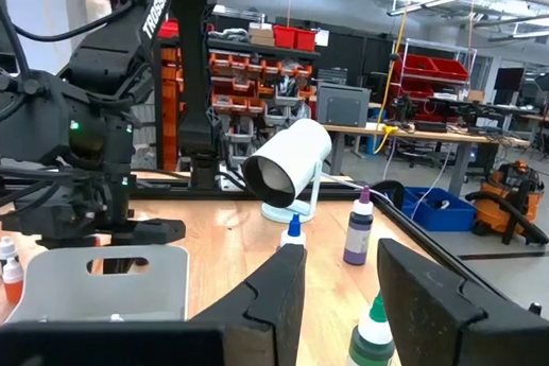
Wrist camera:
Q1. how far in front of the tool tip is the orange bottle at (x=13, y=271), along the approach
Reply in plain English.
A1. Approx. 20.8 centimetres.

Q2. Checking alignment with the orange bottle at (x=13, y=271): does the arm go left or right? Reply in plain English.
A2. That's left.

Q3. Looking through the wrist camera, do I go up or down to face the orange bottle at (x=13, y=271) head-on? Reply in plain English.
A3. Down.

